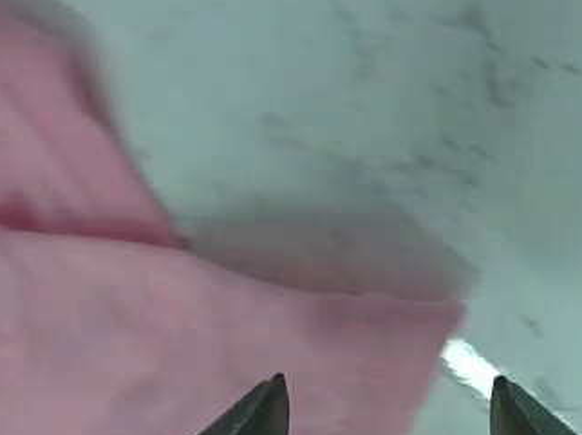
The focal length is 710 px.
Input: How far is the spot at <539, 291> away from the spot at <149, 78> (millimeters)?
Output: 113 mm
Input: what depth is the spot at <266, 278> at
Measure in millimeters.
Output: 197 mm
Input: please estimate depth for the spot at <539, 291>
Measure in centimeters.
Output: 17.0 cm
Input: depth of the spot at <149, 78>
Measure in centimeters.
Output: 19.3 cm
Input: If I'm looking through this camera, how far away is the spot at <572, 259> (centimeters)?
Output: 16.5 cm
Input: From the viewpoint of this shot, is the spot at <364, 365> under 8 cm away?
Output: no
